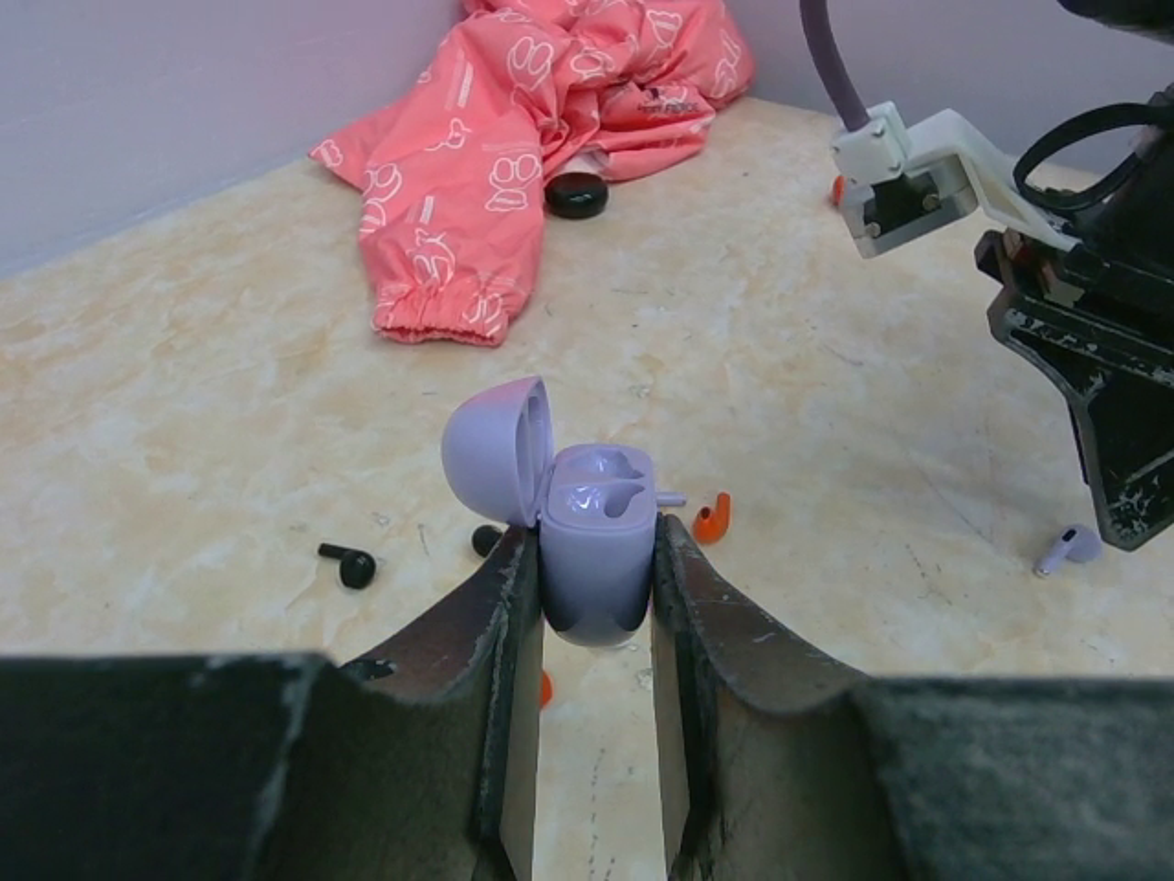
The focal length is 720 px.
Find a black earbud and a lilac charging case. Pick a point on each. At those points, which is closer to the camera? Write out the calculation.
Black earbud: at (356, 564), depth: about 30.8 cm
Lilac charging case: at (593, 494), depth: about 13.0 cm
Comparison: 13.0 < 30.8
Answer: lilac charging case
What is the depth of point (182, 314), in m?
0.465
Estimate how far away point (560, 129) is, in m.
0.589
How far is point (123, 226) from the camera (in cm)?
55.3
